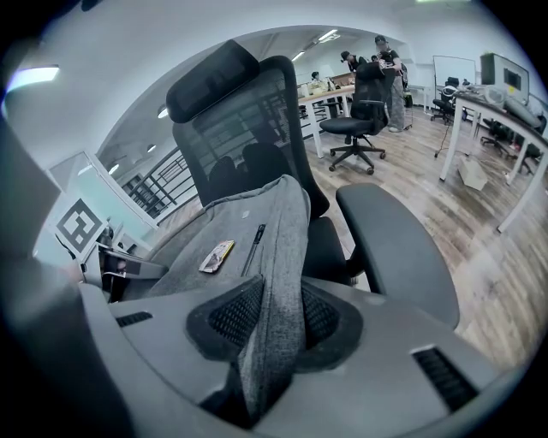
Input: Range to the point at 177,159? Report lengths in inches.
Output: 80.2 inches
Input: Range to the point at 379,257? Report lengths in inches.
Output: 4.1 inches
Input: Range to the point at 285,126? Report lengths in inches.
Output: 12.6 inches
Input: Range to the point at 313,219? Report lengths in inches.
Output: 16.9 inches
